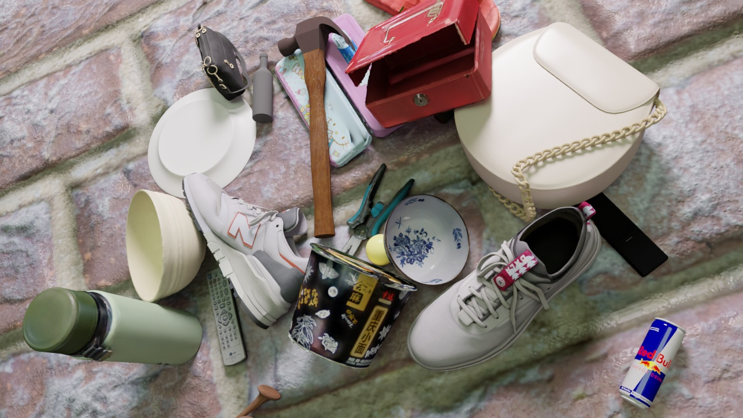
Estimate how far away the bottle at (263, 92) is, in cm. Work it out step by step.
Endpoints: (263, 52), (262, 123)
True size ≈ 10.9 cm
Apparent size = √((263 − 262)² + (123 − 52)²) = 71 px
Focal length ≈ 530 px
Depth = focal length × true size ÷ apparent size = 530 × 10.9 ÷ 71 = 81.4 cm
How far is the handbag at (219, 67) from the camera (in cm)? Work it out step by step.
Endpoints: (197, 25), (243, 92)
True size ≈ 12.5 cm
Apparent size = √((243 − 197)² + (92 − 25)²) = 81 px
Depth = focal length × true size ÷ apparent size = 530 × 12.5 ÷ 81 = 81.8 cm
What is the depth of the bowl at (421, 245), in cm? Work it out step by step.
Endpoints: (426, 194), (426, 284)
True size ≈ 11.2 cm
Apparent size = 284 − 194 = 90 px
Depth = focal length × true size ÷ apparent size = 530 × 11.2 ÷ 90 = 66.0 cm
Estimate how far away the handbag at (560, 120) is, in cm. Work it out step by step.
Endpoints: (611, 52), (501, 202)
True size ≈ 22.4 cm
Apparent size = √((611 − 501)² + (202 − 52)²) = 186 px
Depth = focal length × true size ÷ apparent size = 530 × 22.4 ÷ 186 = 63.8 cm
